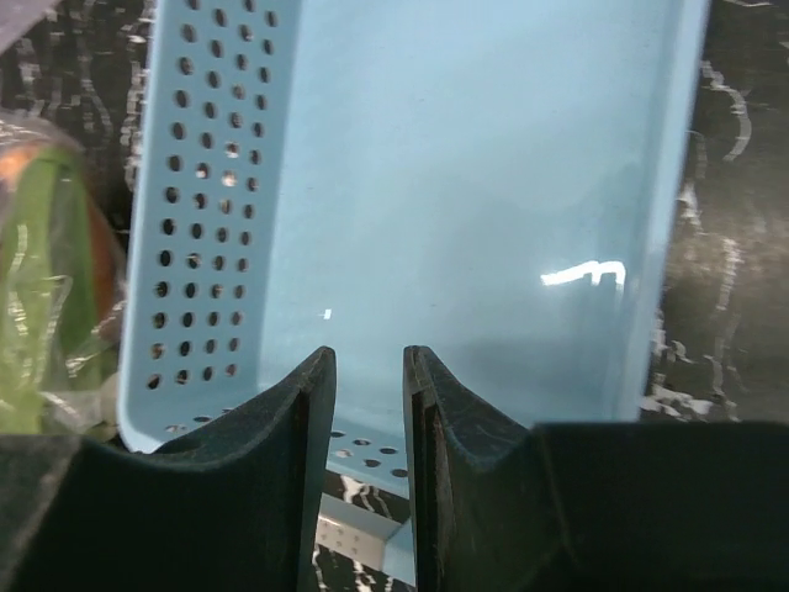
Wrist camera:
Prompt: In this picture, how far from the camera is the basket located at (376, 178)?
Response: Roughly 25.3 centimetres.

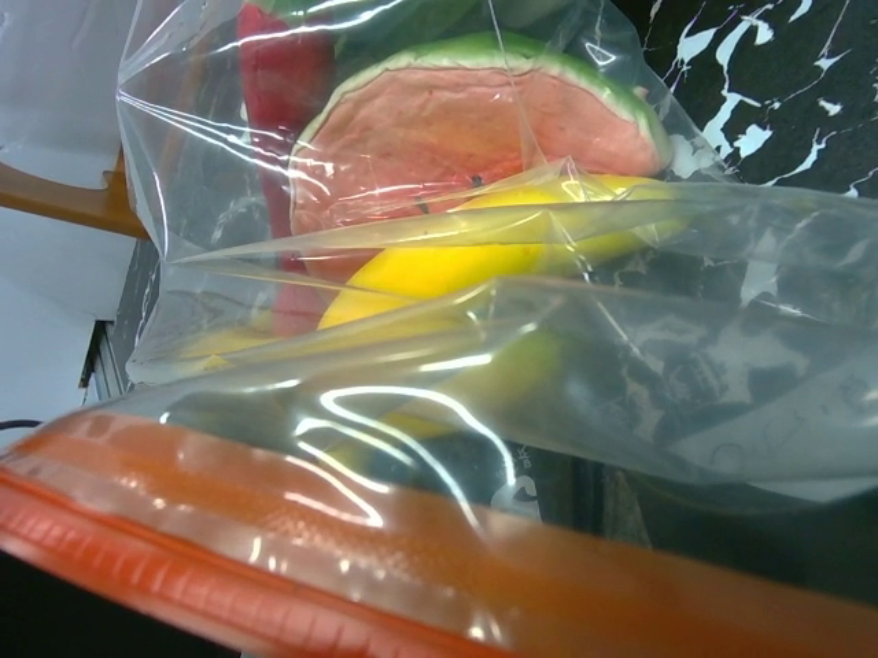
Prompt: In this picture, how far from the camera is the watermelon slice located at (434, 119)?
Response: Roughly 15.0 centimetres.

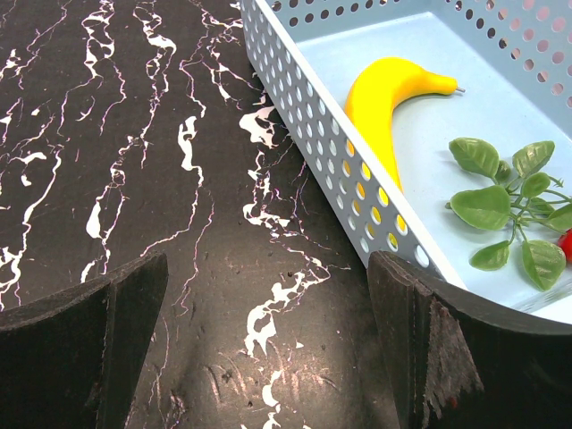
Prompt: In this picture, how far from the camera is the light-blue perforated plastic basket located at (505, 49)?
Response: Roughly 28.3 centimetres.

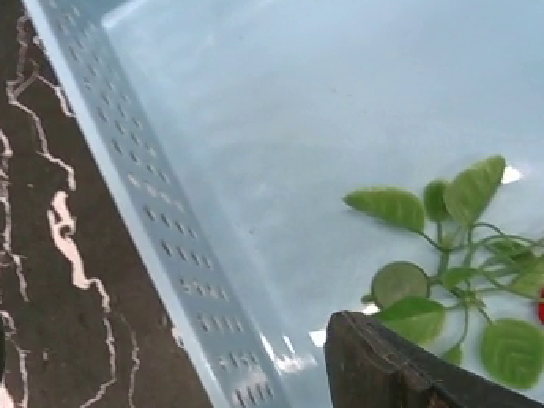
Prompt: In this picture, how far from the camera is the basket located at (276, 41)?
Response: Roughly 29.5 centimetres.

